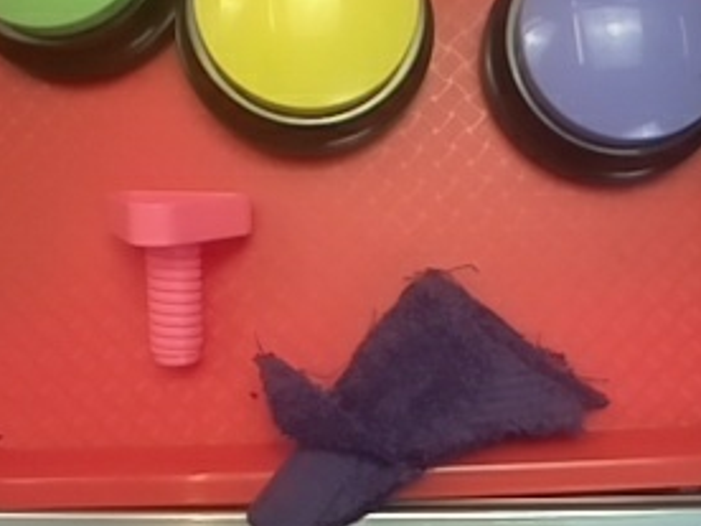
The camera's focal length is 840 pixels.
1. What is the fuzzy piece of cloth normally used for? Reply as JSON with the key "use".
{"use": "wiping or drying things"}
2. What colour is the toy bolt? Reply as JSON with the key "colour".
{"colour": "pink"}
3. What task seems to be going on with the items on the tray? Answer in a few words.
Possibly sorting or picking up objects
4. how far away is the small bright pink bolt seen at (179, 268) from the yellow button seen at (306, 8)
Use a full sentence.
Taking depth into account, the yellow button seen at (306, 8) and the small bright pink bolt seen at (179, 268) are 93 millimetres apart.
